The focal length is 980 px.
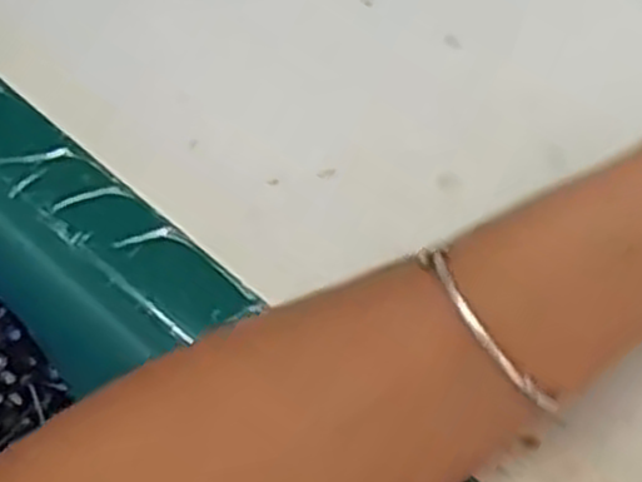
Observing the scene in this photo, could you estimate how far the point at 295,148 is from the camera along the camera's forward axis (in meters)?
0.377

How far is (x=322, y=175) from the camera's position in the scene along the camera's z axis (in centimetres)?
37.2

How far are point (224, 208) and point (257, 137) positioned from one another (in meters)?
0.032

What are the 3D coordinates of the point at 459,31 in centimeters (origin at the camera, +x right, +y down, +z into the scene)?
(5.8, -8.7, 39.5)

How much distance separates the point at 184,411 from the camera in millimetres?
280

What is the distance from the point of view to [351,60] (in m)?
0.390

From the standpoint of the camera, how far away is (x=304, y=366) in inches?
10.86

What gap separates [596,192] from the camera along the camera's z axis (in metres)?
0.269

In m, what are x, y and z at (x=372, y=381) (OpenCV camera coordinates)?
(0.015, 0.037, 0.271)

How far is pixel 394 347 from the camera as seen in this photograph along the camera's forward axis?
10.72 inches

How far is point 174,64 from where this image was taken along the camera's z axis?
1.305 feet

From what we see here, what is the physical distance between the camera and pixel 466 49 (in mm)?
391

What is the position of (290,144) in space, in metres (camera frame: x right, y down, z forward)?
(-0.011, -0.038, 0.378)
